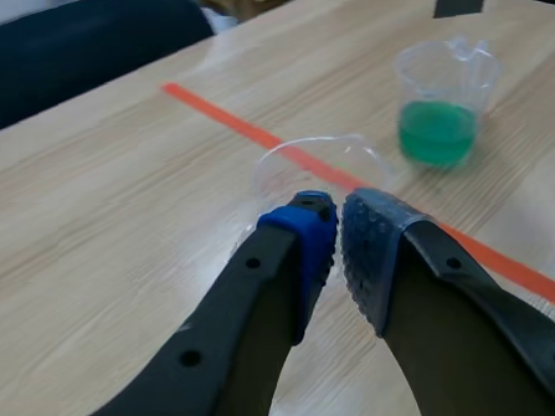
Can you see whether the surface at column 311, row 278 or the surface at column 384, row 70 is farther from the camera?
The surface at column 384, row 70
Depth estimate for the surface at column 458, row 170, please. I need it in centimeters.
~44.9 cm
Would you say the surface at column 200, row 112 is behind the surface at column 279, row 321, depth-wise, from the camera's view? Reply YES or NO.
YES
What's the distance from my viewpoint to the surface at column 55, row 189? I need it in centimeters.
~47.0 cm
Distance of the surface at column 525, row 143 from the lens? I need it in centimeters.
~47.3 cm
What distance separates the surface at column 200, row 112 from the surface at column 55, row 189? I need it in centimeters.
~17.4 cm
From the surface at column 384, row 70, how far is the surface at column 311, row 278? I need it in centimeters.
~55.4 cm
